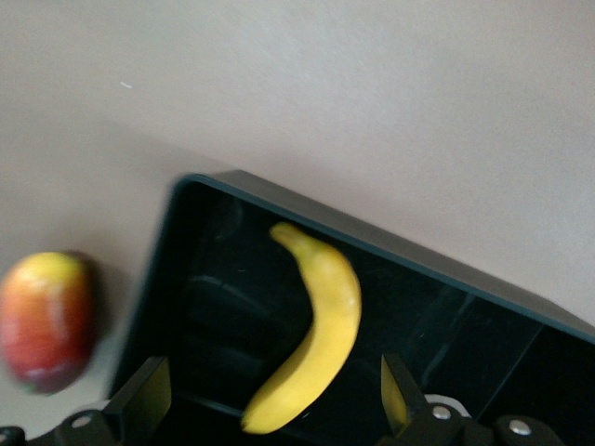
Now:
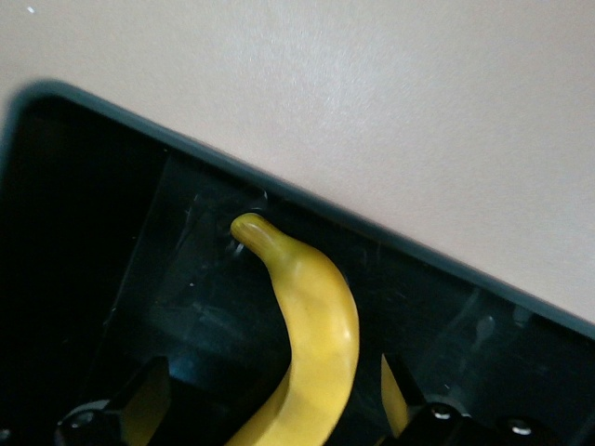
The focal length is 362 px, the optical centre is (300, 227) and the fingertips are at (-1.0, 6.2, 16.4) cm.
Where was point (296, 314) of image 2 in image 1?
[316, 290]
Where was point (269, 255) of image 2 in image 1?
[297, 250]
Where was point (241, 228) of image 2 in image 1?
[277, 232]
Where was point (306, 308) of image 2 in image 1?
[324, 285]
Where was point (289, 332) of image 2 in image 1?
[311, 301]
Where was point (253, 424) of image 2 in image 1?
[284, 368]
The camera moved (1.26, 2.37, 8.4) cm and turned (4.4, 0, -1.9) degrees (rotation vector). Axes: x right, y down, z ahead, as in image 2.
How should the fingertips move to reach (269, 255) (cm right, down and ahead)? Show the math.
Match in image 1: (297, 250)
Lens distortion: small
With the camera's turn undone = (297, 250) rotated by (-4.4, 0, 1.9) degrees = (296, 278)
Parallax in x = 296 − 269 = 27 px
Pixels from centre = 296 − 300 = -4 px
Depth = (focal length × move right − pixels from centre × move ahead) / parallax = (362 × 1.26 − (-4) × 8.4) / 27 = (456.12 − (-33.6)) / 27 = 489.72 / 27 = 18.1 cm
Right of the camera = (x − centre x) × depth / focal length = (269 − 300) × 18.1 / 362 = -1.6 cm
Down from the camera = (y − centre y) × depth / focal length = (255 − 227) × 18.1 / 362 = 1.4 cm
Offset = (right, down, depth) − fingertips = (-1.6, 1.4, 18.1) − (-1.0, 6.2, 16.4) = (-0.6, -4.8, 1.7) cm
Between the fingers? no
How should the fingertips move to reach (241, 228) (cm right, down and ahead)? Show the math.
Match in image 1: (277, 232)
Lens distortion: small
With the camera's turn undone = (277, 232) rotated by (-4.4, 0, 1.9) degrees = (276, 259)
Parallax in x = 276 − 241 = 35 px
Pixels from centre = 276 − 300 = -24 px
Depth = (focal length × move right − pixels from centre × move ahead) / parallax = (362 × 1.26 − (-24) × 8.4) / 35 = (456.12 − (-201.6)) / 35 = 657.72 / 35 = 18.8 cm
Right of the camera = (x − centre x) × depth / focal length = (241 − 300) × 18.8 / 362 = -3.1 cm
Down from the camera = (y − centre y) × depth / focal length = (228 − 227) × 18.8 / 362 = 0.1 cm
Offset = (right, down, depth) − fingertips = (-3.1, 0.1, 18.8) − (-1.0, 6.2, 16.4) = (-2.1, -6.1, 2.4) cm
Between the fingers? no
